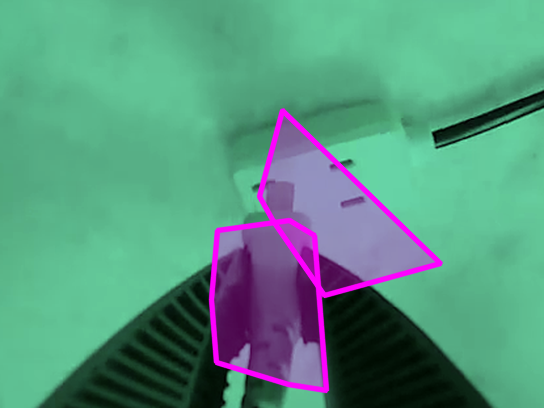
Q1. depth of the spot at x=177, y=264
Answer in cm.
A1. 20.1 cm

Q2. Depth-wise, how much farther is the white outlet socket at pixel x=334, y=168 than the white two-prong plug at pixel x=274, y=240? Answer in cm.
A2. 3.9 cm

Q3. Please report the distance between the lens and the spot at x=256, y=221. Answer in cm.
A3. 13.0 cm

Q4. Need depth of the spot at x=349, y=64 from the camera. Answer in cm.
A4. 15.7 cm

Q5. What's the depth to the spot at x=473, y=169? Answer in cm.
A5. 17.1 cm

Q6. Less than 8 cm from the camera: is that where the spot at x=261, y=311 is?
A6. no

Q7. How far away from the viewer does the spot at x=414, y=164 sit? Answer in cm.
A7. 17.0 cm

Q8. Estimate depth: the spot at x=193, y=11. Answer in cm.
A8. 15.1 cm

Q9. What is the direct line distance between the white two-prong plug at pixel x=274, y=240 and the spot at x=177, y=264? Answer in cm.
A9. 8.1 cm

